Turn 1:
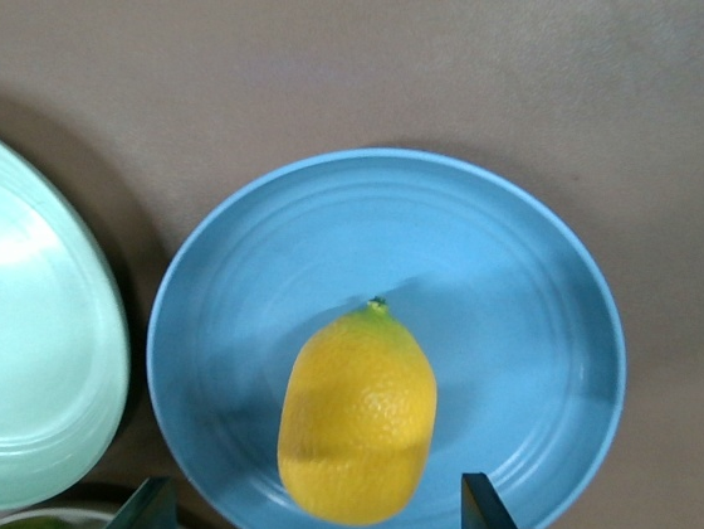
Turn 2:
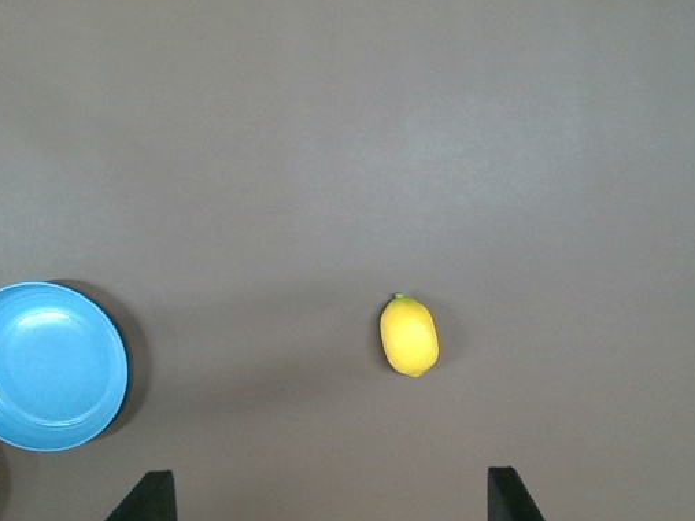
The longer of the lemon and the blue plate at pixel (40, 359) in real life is the blue plate.
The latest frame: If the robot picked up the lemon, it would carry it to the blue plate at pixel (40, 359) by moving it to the left in the frame.
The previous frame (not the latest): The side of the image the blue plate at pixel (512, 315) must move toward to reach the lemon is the left.
